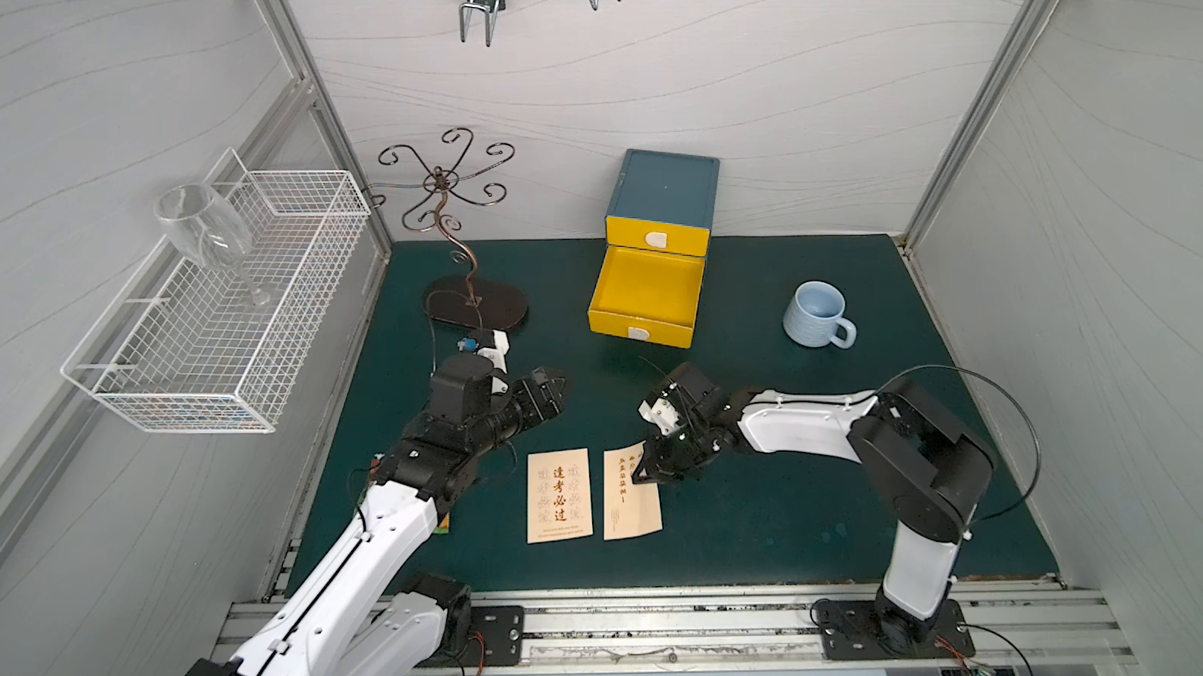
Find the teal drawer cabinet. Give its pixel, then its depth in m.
(658, 186), 1.027 m
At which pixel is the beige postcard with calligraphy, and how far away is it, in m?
(559, 499), 0.872 m
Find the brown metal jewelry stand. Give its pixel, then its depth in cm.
(476, 302), 111.2 cm
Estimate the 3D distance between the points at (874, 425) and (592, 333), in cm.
57.8
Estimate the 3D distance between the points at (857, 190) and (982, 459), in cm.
76.3
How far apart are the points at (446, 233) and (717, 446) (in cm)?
59.6
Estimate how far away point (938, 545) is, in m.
0.506
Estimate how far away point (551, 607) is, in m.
0.784
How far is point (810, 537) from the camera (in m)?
0.837
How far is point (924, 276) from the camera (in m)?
1.254
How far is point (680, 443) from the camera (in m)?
0.795
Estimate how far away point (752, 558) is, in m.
0.826
